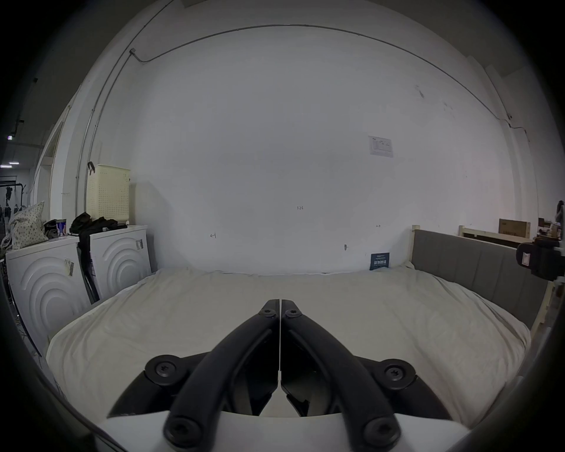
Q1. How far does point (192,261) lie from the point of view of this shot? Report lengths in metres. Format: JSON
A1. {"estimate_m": 1.204}

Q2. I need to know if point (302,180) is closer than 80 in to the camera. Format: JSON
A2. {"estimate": true}

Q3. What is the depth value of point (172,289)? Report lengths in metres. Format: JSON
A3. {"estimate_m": 0.764}

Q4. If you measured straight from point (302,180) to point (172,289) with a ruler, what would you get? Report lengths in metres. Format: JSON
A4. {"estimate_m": 1.075}

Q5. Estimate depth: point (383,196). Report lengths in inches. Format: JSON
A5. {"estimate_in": 44.2}

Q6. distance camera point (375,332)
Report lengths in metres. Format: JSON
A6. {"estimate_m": 0.467}

